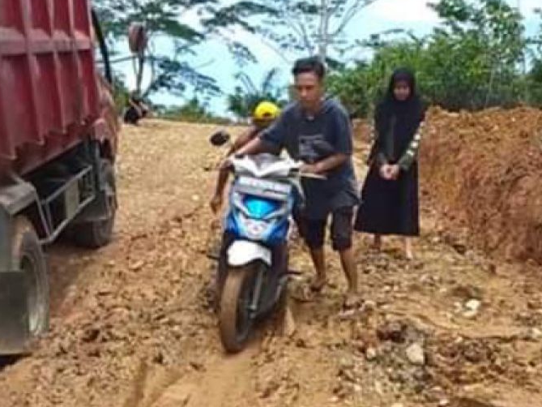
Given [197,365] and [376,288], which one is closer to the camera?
[197,365]

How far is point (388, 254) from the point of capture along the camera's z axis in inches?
271

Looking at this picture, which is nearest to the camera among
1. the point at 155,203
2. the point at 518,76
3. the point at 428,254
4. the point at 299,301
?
the point at 299,301

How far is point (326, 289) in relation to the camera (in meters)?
6.03

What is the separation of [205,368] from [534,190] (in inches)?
121

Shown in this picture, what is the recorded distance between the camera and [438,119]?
461 inches

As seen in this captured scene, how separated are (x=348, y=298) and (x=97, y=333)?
140 cm

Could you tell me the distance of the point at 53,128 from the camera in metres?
6.33

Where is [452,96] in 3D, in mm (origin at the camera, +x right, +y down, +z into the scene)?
(2558, -1500, 14436)

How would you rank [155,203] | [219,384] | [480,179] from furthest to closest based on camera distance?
1. [155,203]
2. [480,179]
3. [219,384]

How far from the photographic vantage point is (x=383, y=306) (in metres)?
5.52

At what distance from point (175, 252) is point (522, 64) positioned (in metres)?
7.60

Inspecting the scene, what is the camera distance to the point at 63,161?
7.49m

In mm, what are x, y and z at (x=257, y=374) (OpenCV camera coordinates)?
(-66, 817, 4837)

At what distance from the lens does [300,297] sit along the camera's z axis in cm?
590

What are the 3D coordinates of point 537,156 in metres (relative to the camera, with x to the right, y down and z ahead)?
(2.01, -0.36, 7.71)

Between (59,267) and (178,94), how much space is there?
17.3 meters

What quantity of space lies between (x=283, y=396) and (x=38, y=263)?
69.1 inches

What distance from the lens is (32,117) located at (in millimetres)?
5823

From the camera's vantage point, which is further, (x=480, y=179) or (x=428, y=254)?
(x=480, y=179)

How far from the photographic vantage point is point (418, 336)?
16.4 ft

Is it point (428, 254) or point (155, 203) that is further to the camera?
point (155, 203)

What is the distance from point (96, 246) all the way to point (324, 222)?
2.85 metres
